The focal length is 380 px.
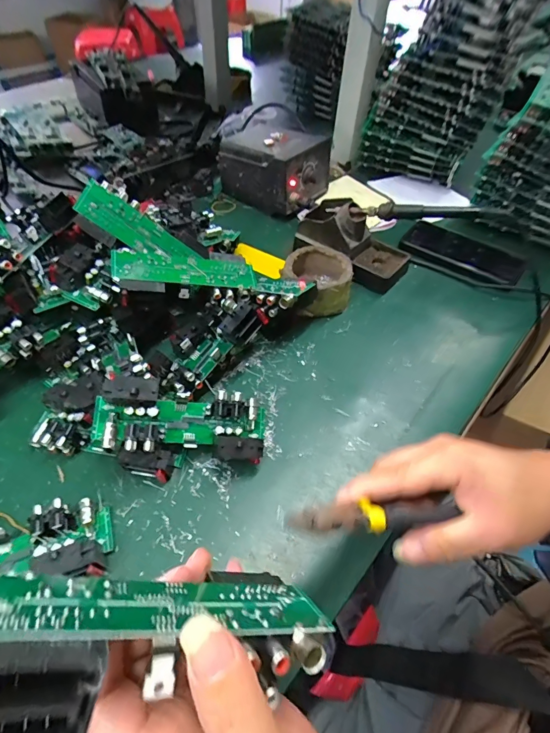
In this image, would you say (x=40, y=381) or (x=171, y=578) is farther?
(x=40, y=381)

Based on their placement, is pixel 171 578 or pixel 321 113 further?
pixel 321 113

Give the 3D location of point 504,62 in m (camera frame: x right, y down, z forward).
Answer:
(0.302, -0.401, 0.498)

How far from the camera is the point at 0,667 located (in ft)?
0.347

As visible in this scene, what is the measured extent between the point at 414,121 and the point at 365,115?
0.084 meters

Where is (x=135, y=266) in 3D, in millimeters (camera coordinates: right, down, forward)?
(-137, -98, 372)

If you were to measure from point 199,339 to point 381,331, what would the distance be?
215 mm

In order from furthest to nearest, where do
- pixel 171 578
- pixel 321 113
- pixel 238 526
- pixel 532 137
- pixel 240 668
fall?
pixel 321 113
pixel 532 137
pixel 238 526
pixel 171 578
pixel 240 668

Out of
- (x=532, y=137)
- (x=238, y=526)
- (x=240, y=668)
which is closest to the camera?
(x=240, y=668)

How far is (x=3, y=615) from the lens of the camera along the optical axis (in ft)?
0.408

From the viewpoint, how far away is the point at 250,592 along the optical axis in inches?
7.17

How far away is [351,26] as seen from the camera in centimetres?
58.0

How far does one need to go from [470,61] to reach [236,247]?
1.388 ft

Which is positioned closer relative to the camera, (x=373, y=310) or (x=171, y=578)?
(x=171, y=578)

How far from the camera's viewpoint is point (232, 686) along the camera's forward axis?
5.11 inches

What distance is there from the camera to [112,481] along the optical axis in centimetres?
32.9

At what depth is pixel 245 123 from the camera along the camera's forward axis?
711 millimetres

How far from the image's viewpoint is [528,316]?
46.8 cm

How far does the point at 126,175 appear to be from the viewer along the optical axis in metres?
0.611

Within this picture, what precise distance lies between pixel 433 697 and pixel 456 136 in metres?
0.721

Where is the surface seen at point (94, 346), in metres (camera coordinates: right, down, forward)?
(-0.183, -0.020, 0.383)

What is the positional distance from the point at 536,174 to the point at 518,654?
552 millimetres

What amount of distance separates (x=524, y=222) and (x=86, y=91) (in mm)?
845
